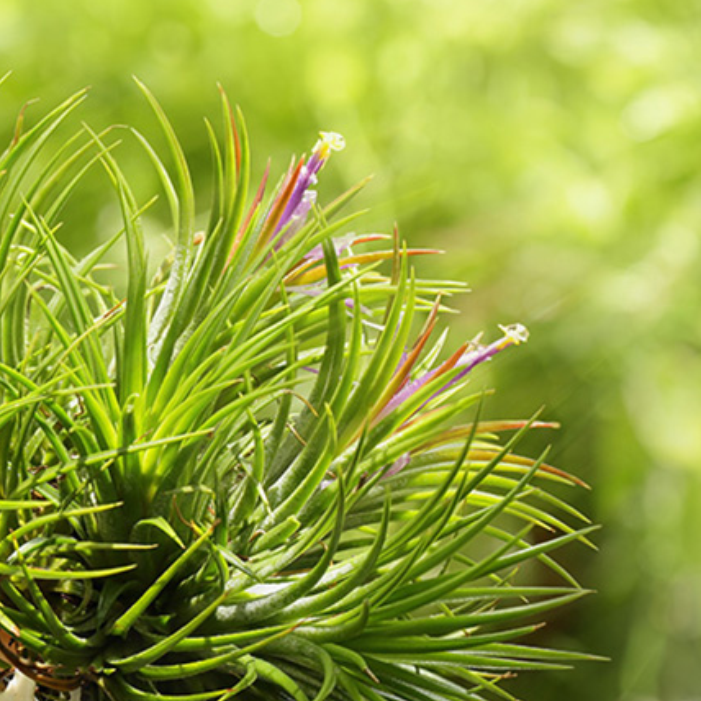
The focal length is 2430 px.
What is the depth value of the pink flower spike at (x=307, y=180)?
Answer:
Roughly 47.3 cm from the viewpoint.
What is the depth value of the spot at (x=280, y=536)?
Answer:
Roughly 45.9 cm from the viewpoint.
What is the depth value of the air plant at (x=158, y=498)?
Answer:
Roughly 45.0 cm from the viewpoint.
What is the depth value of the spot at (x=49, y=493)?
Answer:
Roughly 45.3 cm from the viewpoint.
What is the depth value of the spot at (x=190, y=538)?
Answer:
Roughly 45.2 cm from the viewpoint.
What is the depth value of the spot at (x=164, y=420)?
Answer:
Roughly 44.6 cm from the viewpoint.
